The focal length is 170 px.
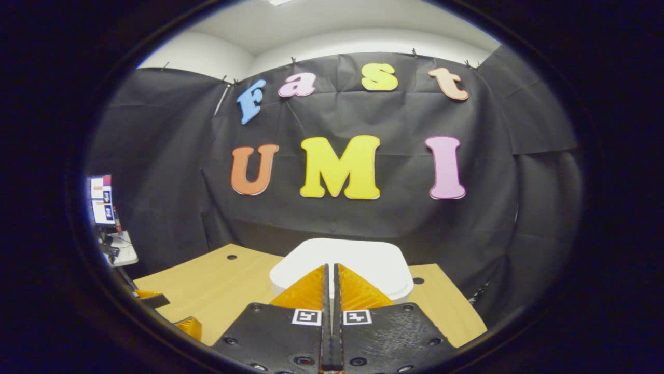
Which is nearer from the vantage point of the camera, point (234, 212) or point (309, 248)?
point (309, 248)

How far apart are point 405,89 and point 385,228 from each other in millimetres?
758

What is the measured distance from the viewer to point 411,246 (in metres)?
0.636

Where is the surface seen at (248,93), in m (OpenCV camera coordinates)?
(-0.551, -0.726, 0.791)

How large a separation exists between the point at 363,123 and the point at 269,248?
82.6 cm

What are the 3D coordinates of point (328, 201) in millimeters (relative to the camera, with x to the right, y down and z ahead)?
(-24, 42, 714)

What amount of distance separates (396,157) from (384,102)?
314 millimetres

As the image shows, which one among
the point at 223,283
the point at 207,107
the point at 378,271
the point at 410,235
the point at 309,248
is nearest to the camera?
the point at 378,271

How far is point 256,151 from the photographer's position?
788 mm

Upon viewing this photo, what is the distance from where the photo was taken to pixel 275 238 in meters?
0.766

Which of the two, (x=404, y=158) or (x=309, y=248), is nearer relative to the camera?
(x=309, y=248)

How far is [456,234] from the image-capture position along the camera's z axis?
0.570 m

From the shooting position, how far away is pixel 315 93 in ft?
2.378

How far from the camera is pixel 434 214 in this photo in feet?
1.945

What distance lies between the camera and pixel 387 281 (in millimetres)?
187

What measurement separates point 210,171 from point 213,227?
1.321ft

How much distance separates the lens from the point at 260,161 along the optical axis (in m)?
0.783

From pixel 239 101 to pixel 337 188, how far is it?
921 mm

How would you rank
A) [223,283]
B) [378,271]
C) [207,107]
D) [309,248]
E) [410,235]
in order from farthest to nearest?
[207,107] > [410,235] > [223,283] > [309,248] > [378,271]

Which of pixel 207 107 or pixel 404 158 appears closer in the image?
pixel 404 158

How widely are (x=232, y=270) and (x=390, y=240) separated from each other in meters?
0.703

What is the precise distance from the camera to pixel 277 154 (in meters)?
0.770

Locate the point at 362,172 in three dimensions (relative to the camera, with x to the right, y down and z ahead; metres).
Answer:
(0.118, -0.095, 0.676)
